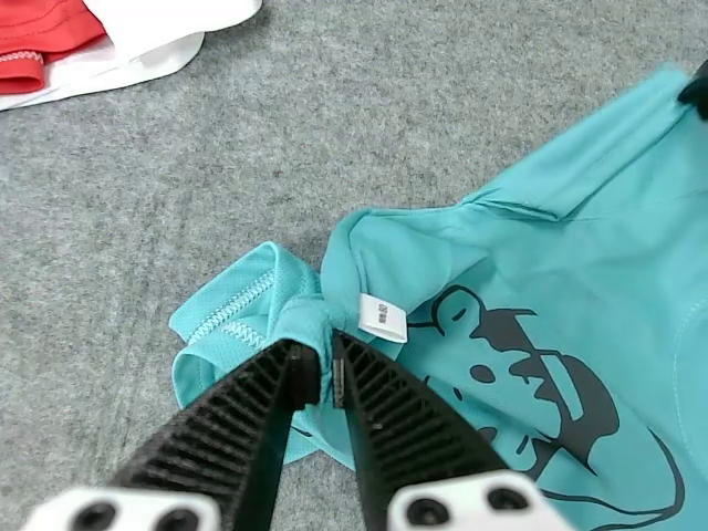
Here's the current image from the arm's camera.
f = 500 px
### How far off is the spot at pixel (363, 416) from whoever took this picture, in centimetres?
~10.1 cm

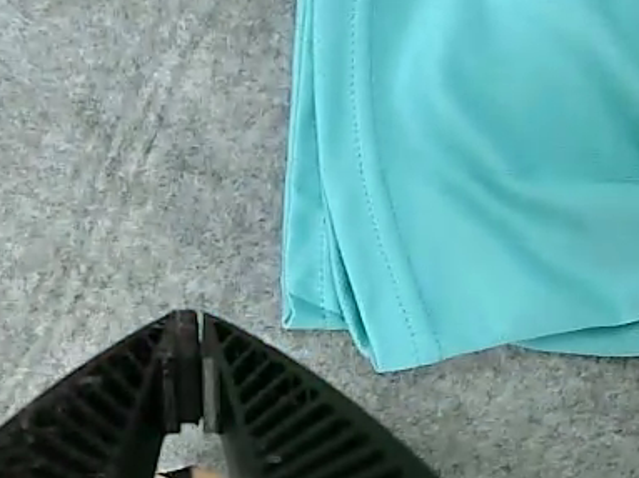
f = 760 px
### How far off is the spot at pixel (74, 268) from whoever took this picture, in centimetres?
~23.4 cm

